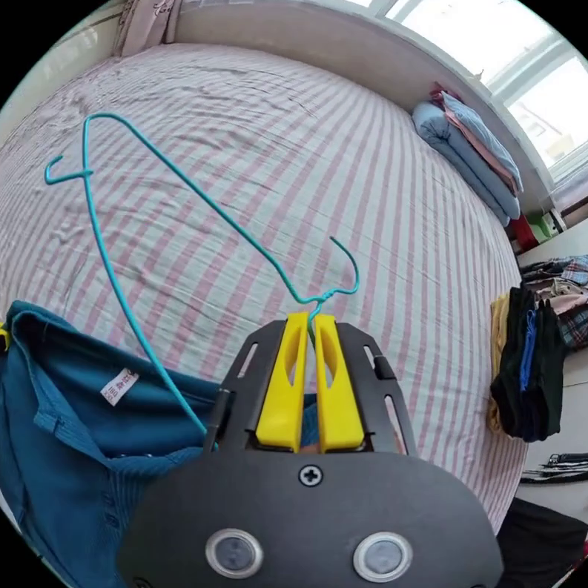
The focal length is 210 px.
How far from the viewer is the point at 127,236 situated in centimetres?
21.6

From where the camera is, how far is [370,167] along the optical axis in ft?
1.308

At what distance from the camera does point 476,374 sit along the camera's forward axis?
29.9 centimetres

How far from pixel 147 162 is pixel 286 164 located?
237mm

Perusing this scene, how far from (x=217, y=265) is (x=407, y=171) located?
1.720 ft

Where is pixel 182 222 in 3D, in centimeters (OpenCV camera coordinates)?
(-14.4, -9.4, 24.0)

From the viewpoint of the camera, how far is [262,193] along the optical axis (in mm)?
287

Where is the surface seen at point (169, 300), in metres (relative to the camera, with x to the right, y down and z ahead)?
(-0.137, 0.005, 0.206)

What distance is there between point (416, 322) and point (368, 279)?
0.108 metres

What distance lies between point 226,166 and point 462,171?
93.5 cm

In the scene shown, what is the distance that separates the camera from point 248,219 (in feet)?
0.869

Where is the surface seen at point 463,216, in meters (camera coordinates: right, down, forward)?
(0.492, -0.241, 0.466)

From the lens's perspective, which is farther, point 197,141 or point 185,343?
point 197,141

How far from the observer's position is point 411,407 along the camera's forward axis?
0.786 feet

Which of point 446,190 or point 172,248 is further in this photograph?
point 446,190

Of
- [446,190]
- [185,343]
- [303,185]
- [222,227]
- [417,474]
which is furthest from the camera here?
[446,190]

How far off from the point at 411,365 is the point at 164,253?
1.194 feet

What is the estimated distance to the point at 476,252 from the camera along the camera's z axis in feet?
1.428

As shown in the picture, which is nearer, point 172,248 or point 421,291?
point 172,248

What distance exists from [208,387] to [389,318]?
0.248 meters

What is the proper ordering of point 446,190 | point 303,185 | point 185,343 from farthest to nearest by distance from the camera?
point 446,190
point 303,185
point 185,343

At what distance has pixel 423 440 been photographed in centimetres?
22.6

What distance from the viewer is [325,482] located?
0.124 ft
